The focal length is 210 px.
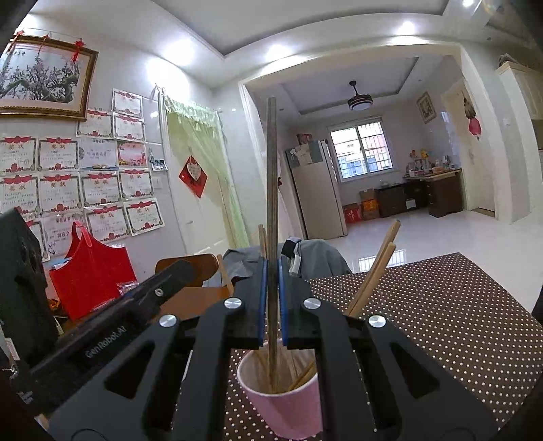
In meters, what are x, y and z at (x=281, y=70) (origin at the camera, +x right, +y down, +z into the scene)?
(0.131, -1.590, 2.002)

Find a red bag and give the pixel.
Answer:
[90, 271]

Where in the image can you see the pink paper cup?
[288,412]

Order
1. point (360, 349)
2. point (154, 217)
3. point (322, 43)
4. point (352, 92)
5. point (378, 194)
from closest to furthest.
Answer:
point (360, 349) → point (154, 217) → point (322, 43) → point (352, 92) → point (378, 194)

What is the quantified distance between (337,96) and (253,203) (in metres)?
2.813

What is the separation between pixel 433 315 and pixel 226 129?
7.943ft

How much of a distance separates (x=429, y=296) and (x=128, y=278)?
1.047 metres

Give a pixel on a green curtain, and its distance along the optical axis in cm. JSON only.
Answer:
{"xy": [204, 163], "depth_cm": 196.1}

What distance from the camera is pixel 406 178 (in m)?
3.606

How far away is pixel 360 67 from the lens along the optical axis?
97.07 inches

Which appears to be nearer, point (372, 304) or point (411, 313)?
point (411, 313)

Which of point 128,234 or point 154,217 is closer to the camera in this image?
point 128,234

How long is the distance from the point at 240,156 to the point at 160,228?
4.264 ft

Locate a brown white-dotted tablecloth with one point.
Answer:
(441,322)

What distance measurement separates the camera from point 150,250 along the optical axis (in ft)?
3.634

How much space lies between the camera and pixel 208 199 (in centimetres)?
197.4

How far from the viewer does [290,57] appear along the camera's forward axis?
192.2 cm

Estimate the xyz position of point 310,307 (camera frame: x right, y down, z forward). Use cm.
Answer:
(1.6, 4.0, 7.8)

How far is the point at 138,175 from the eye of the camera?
43.99 inches

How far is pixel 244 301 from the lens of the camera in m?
0.084

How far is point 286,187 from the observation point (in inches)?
122.63
